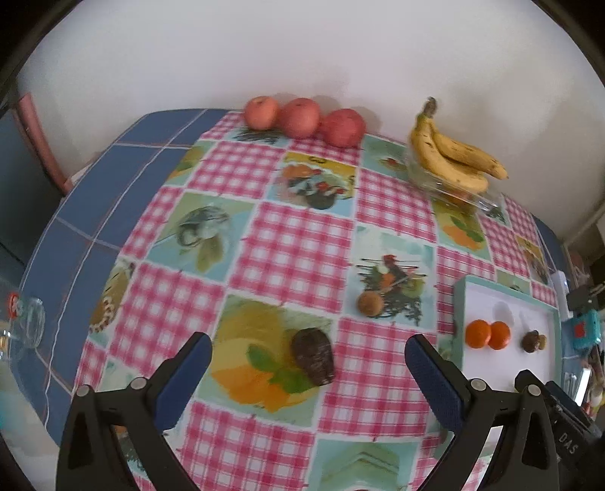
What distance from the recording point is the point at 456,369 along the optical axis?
2.81 inches

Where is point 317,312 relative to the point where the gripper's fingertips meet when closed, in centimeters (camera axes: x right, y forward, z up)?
(1.1, 10.5, -1.3)

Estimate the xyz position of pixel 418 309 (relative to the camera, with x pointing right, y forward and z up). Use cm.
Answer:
(13.1, 24.7, -5.1)

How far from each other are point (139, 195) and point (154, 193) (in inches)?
1.26

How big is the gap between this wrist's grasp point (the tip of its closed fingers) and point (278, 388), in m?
0.108

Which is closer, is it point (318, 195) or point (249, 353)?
point (249, 353)

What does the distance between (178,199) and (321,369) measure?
28.4cm

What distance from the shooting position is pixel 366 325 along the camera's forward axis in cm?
23.4

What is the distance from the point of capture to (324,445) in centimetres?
17.2

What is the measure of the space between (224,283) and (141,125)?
0.511 metres

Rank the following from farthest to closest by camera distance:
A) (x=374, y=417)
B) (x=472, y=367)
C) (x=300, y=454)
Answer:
(x=472, y=367)
(x=374, y=417)
(x=300, y=454)

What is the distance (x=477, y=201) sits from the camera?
28.6cm

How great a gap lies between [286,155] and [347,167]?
3.83 inches

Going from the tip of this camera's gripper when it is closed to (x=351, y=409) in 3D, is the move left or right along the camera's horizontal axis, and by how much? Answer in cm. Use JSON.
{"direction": "right", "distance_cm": 4.4}

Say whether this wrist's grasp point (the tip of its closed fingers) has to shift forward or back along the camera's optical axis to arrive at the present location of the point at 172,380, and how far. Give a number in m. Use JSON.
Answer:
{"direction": "back", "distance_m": 0.064}

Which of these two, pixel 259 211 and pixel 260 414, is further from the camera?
pixel 259 211

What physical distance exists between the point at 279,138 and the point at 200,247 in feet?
0.800

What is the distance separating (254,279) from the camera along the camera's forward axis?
24.4 cm

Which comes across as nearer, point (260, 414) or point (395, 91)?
point (260, 414)

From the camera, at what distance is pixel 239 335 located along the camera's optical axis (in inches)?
8.49

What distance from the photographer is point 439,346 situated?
22.8cm

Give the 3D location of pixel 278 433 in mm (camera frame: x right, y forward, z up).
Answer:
(-26, 175, -156)

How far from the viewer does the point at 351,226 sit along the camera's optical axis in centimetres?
28.5

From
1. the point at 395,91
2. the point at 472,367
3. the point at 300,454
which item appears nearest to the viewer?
the point at 300,454

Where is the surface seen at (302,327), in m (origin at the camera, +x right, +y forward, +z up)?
(-0.004, 0.227, -0.062)

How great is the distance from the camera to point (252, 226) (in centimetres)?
27.4

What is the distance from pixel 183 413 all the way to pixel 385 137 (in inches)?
21.63
